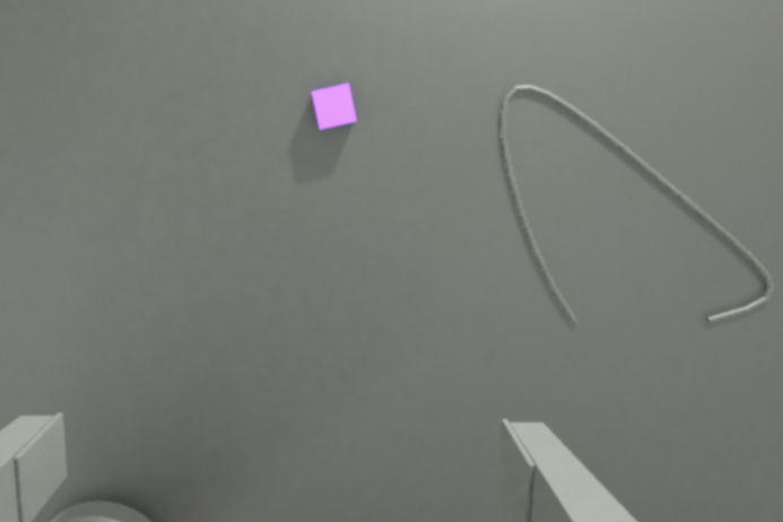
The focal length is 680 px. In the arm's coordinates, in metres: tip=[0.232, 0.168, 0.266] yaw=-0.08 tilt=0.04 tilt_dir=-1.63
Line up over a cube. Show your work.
Cube: at (333, 106)
Spot straight below the gripper: (315, 223)
Error right in the image ≈ 0.011 m
Error up in the image ≈ 0.069 m
Image right, in the arm's axes = (cos(yaw), sin(yaw)) = (cos(-0.08), sin(-0.08)) = (0.997, -0.080)
Image up, in the arm's axes = (-sin(yaw), cos(yaw)) = (0.080, 0.997)
Move = error right × image right + error up × image up = 0.011 × (0.997, -0.080) + 0.069 × (0.080, 0.997) = (0.016, 0.068) m
Target = tip + move = (0.232, 0.168) + (0.016, 0.068) = (0.248, 0.236) m
Length of the move = √(0.016² + 0.068²) = 0.070 m
Lined up to begin with (within 0.02 m)? 0.070 ≥ 0.02, so no
